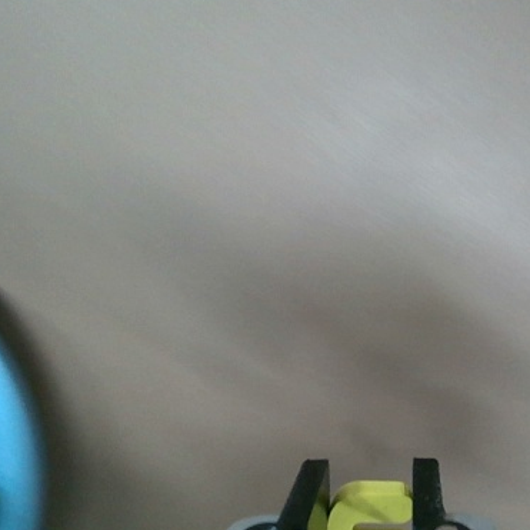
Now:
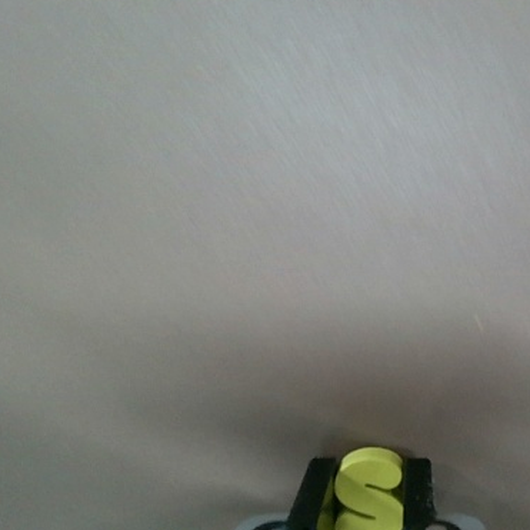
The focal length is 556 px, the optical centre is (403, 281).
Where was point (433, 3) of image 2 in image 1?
out of view
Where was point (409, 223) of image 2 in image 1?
out of view
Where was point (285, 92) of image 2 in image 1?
out of view
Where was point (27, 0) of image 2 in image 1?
out of view
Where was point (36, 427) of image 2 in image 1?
out of view
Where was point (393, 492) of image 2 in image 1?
moved
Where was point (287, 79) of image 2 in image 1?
out of view
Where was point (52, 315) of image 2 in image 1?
out of view
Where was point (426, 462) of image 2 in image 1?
on the gripper
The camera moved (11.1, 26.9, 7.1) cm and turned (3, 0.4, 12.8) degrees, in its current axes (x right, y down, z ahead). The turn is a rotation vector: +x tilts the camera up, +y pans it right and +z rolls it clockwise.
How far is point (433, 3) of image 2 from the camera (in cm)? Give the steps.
Match in image 1: out of view, so can't triangulate
Depth by eye ≈ 15.2 cm
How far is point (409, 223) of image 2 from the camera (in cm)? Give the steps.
Match in image 1: out of view, so can't triangulate
Depth by eye ≈ 15.5 cm
